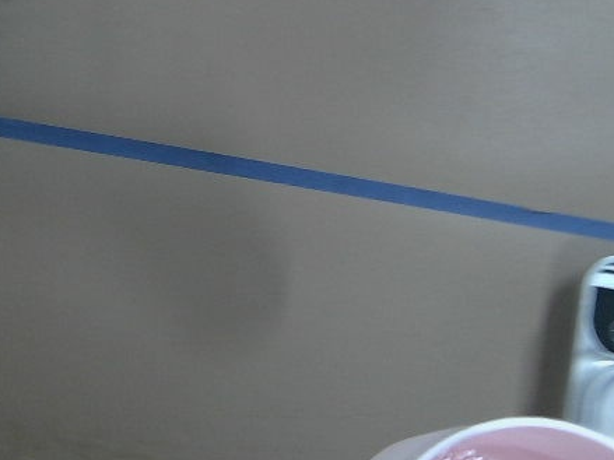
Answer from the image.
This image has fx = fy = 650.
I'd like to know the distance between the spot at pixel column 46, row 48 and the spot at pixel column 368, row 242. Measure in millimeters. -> 190 millimetres.
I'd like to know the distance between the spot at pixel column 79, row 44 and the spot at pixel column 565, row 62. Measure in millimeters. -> 262 millimetres.
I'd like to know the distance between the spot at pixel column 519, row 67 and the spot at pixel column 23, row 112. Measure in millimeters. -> 262 millimetres.
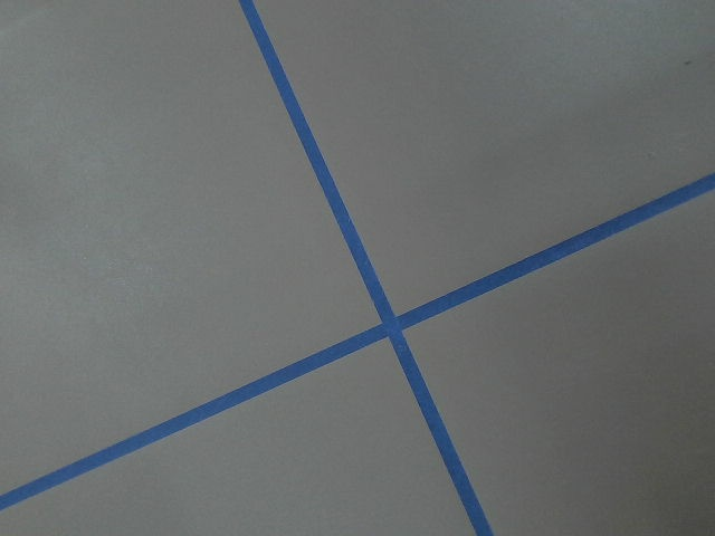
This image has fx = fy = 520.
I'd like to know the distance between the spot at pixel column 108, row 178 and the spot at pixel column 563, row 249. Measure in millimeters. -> 339 millimetres.
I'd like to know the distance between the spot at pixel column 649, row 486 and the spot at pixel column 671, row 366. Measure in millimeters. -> 76 millimetres.
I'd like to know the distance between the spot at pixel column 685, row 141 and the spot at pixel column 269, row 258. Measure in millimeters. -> 294 millimetres.
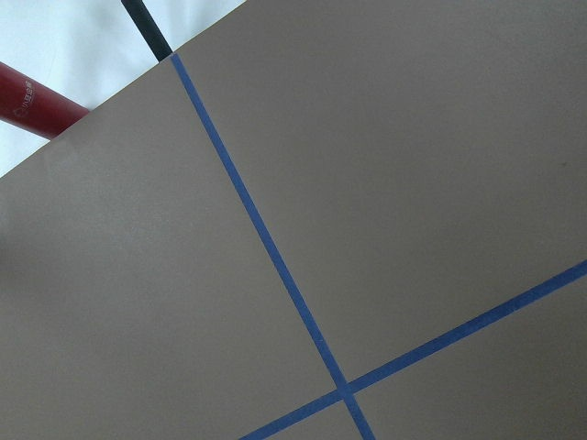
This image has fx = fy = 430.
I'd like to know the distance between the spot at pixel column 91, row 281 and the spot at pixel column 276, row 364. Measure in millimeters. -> 223 millimetres.
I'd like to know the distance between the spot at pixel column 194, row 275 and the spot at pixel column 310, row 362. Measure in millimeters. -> 143 millimetres.
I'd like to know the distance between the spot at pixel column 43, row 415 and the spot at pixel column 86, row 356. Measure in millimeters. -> 82 millimetres.
